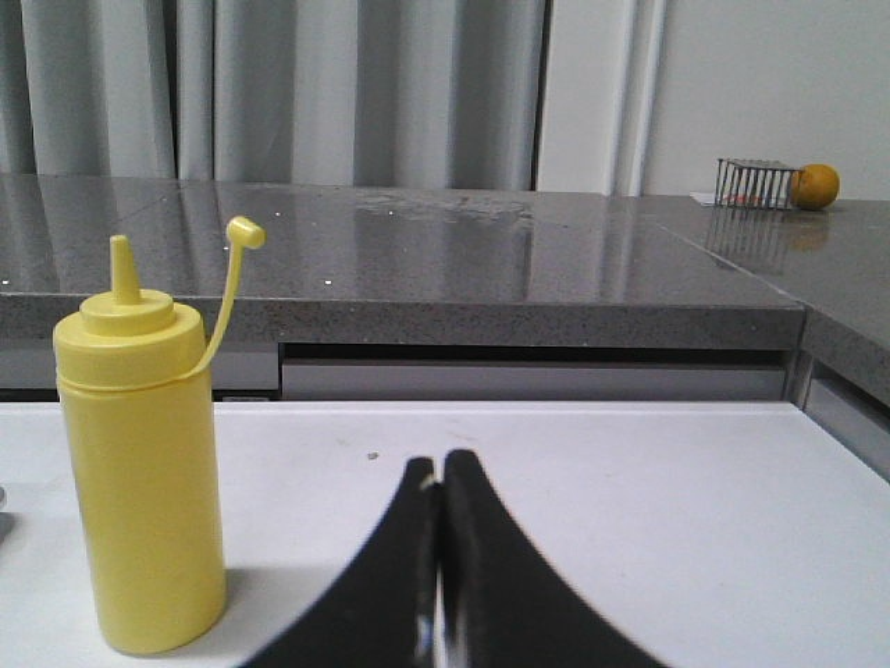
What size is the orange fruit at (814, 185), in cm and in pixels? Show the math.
Real size ≈ 6.6 cm
Endpoints: (814, 164), (814, 209)
Size in pixels = 209 − 164 = 45 px
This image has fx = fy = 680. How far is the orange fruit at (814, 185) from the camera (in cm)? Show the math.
Depth = focal length × real size ÷ size in pixels = 680 × 6.6 ÷ 45 = 99.7 cm
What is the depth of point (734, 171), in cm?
108.9
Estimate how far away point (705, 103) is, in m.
1.139
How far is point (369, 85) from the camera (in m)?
1.106
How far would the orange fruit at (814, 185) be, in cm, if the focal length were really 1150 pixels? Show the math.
Depth = focal length × real size ÷ size in pixels = 1150 × 6.6 ÷ 45 = 168.7 cm
